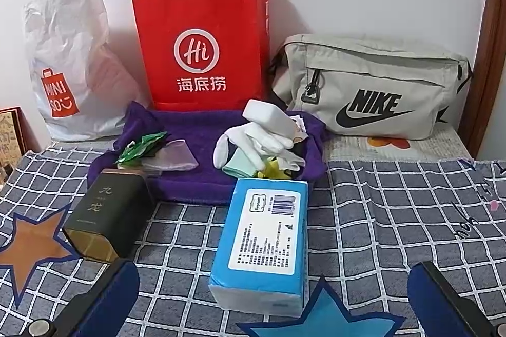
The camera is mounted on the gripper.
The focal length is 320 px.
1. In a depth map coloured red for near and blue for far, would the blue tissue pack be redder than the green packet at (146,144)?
yes
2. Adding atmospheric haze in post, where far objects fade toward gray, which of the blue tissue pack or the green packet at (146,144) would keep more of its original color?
the blue tissue pack
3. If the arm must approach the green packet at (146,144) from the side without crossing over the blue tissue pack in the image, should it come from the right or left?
left
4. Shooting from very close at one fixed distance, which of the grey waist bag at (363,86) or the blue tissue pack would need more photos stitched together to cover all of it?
the grey waist bag
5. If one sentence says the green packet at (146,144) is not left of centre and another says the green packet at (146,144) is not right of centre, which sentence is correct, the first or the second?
the second
